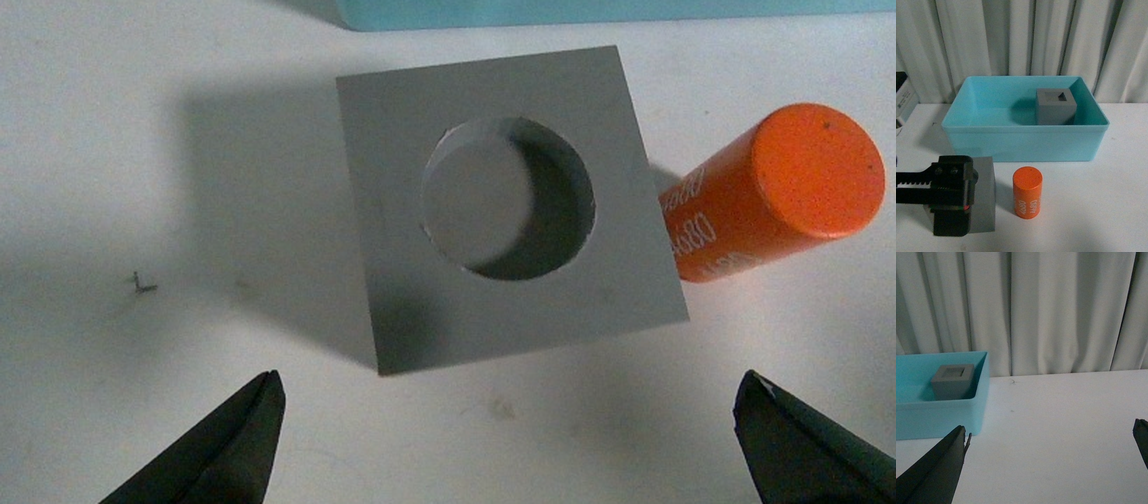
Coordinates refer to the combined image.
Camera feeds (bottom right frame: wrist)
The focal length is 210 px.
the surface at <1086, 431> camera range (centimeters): 46.2
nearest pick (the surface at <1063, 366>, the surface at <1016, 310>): surface at <1016, 310>
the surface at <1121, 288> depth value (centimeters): 53.2
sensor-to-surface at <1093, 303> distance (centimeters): 55.5
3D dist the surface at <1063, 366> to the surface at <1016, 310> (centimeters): 24.0
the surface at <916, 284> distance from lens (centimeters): 51.2
